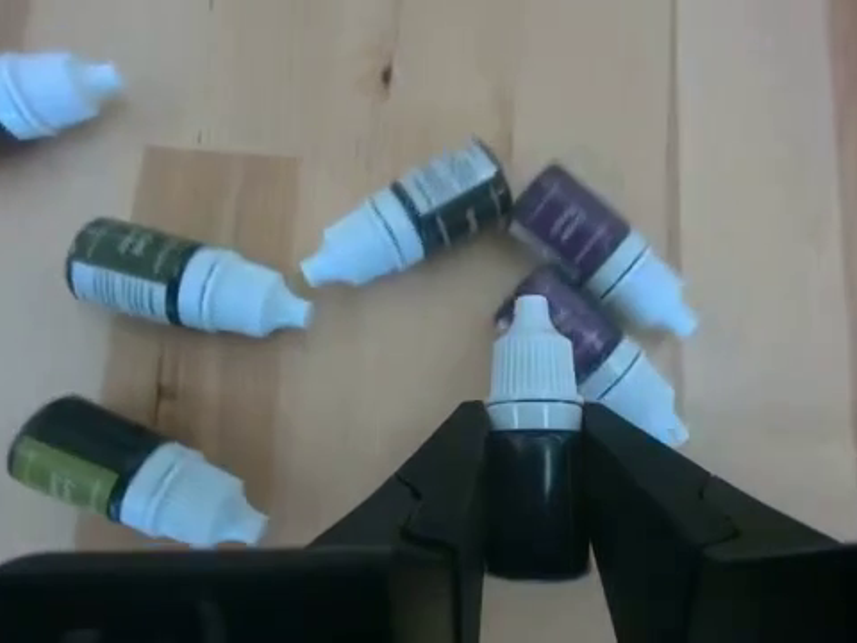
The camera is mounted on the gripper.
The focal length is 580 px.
Question: In the real world, how long is the small dark food coloring bottle at pixel x=88, y=456?
Answer: around 4.8 cm

Question: From the camera, how far is the small dark food coloring bottle at pixel x=88, y=456?
Answer: around 10.9 cm

